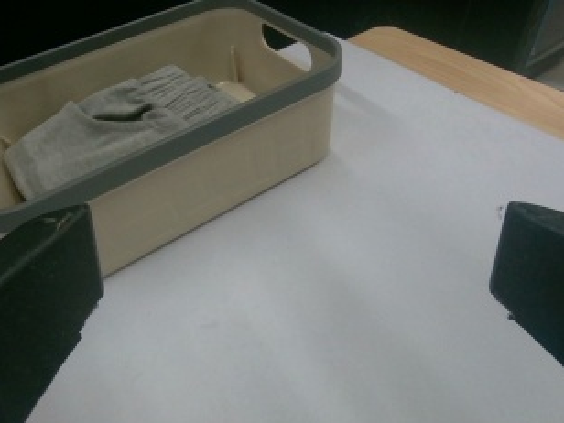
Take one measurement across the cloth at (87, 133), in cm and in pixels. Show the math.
Physical span ≈ 17.8 cm
Edge pixels: (10, 168), (206, 82)
Apparent span = √((206 − 10)² + (168 − 82)²) = 214 px
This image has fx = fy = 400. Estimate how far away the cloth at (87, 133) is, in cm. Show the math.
Distance = focal length × physical span / apparent span = 400 × 17.8 / 214 = 33.3 cm
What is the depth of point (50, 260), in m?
0.060
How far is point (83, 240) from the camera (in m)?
0.069
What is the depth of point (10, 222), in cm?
21.0
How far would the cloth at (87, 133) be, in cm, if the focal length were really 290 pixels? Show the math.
Distance = focal length × physical span / apparent span = 290 × 17.8 / 214 = 24.1 cm
